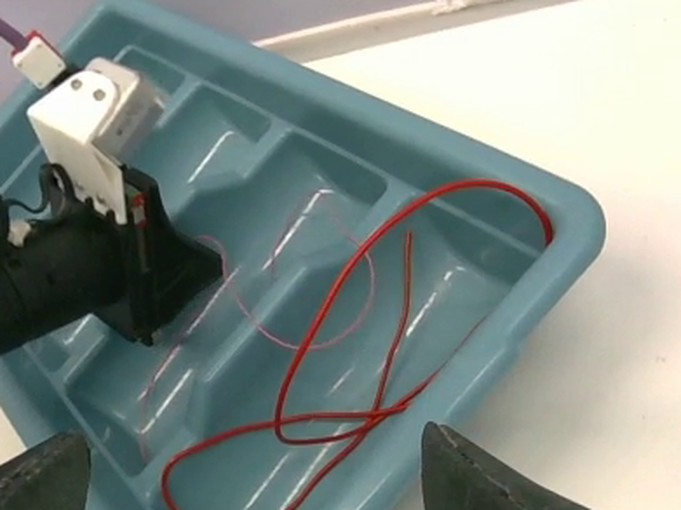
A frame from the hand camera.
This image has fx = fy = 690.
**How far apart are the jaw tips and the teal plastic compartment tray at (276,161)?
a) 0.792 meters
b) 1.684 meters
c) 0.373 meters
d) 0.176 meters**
c) 0.373 meters

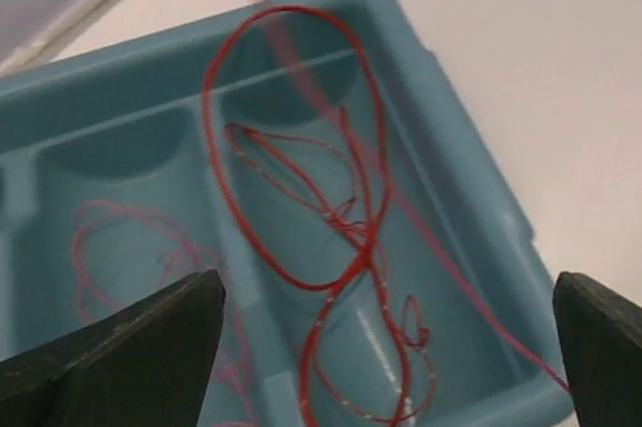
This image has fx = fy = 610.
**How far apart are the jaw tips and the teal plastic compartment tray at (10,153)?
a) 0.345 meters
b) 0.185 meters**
a) 0.345 meters

